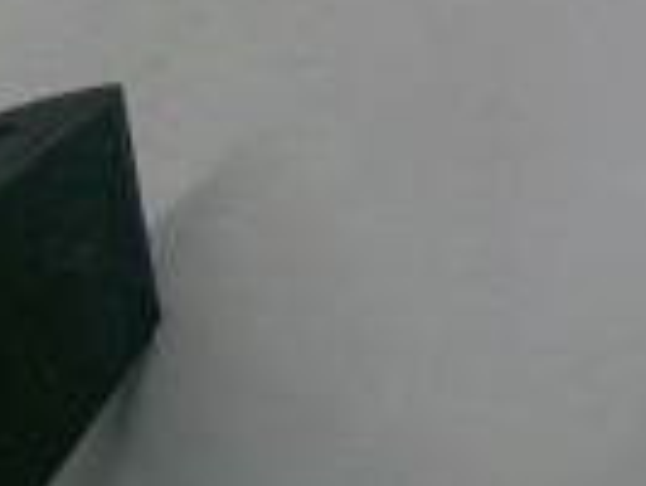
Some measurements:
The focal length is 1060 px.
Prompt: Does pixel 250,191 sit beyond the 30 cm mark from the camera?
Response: No

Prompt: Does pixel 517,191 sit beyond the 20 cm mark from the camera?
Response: No

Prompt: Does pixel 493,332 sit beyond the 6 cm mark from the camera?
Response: Yes

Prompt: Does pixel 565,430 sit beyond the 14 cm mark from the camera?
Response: No

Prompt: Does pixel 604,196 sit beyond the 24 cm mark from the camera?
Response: No

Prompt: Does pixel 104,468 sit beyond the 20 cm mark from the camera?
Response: No

